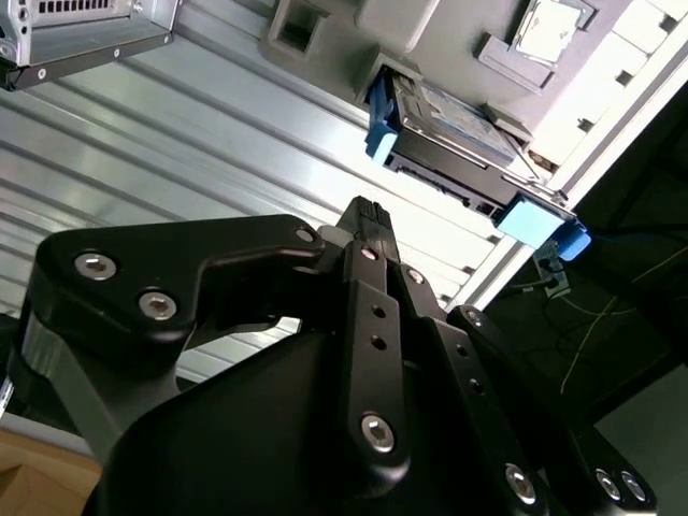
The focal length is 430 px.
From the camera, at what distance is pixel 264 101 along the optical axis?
0.339 m

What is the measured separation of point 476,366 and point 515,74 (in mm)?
277

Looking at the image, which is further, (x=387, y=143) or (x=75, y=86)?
(x=75, y=86)

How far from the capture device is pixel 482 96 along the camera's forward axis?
1.048 ft

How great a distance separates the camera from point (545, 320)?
57.22 inches

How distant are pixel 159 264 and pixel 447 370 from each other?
0.061 meters

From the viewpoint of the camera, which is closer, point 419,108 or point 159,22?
point 419,108

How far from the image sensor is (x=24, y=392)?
80 millimetres

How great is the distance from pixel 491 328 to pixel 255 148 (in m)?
0.290

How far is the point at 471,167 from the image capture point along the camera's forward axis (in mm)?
199

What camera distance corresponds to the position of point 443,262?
1.360ft

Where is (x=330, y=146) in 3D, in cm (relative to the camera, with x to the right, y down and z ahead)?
(-1.0, -9.2, 35.7)

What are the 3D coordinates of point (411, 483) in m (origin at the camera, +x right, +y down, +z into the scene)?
(0.011, 0.036, 0.067)

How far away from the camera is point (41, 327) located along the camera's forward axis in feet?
0.234

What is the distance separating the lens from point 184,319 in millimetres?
72

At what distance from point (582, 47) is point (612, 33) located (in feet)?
0.089

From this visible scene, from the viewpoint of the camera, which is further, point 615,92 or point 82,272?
point 615,92

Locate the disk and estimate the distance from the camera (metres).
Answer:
[446, 134], 0.208 metres
